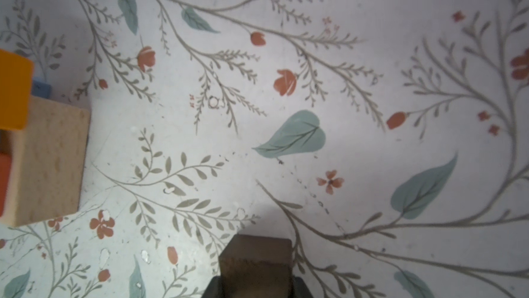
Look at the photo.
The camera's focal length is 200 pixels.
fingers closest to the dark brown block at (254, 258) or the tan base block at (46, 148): the dark brown block
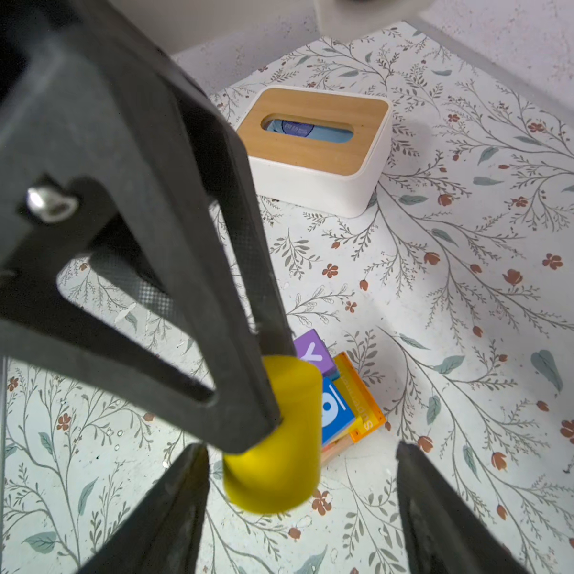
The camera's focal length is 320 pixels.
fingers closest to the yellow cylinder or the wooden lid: the yellow cylinder
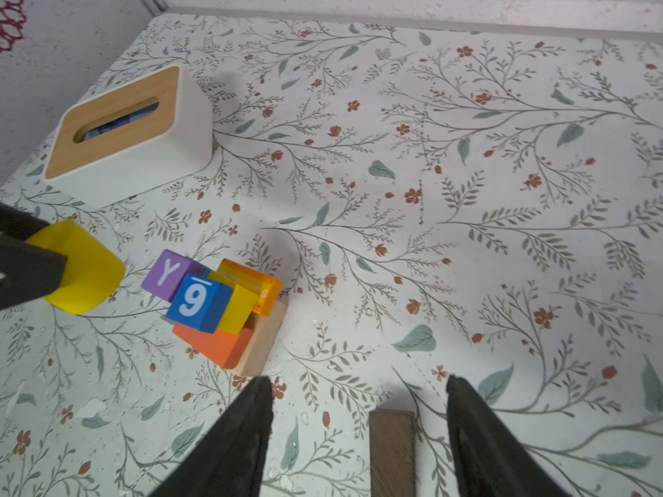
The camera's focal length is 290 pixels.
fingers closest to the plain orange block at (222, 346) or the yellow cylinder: the yellow cylinder
